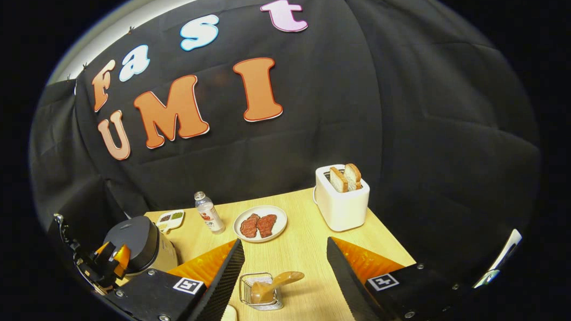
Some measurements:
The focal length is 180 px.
How far apart are the desk @ [312, 236] and the bottle @ [208, 213] in real space, point to point?
About 14.8 in, straight-line.
As seen in the photo, which lies farther from the camera: the spot at pixel [355, 155] or the bottle @ [208, 213]?
The spot at pixel [355, 155].
What's the depth of the spot at pixel [322, 64] in this frame?
Somewhere near 25.5 in.
Kindly provide the distance between the toaster @ [341, 195] and the spot at pixel [322, 64].
I'd say 24.9 in.
depth check: the toaster @ [341, 195] beyond the spot at pixel [382, 66]? Answer yes or no.
no
what depth is the desk @ [312, 236] at
20.0 in, roughly.
Determine whether the spot at pixel [256, 130] is positioned at a distance of less than 70 in from the camera. Answer yes or no.
yes
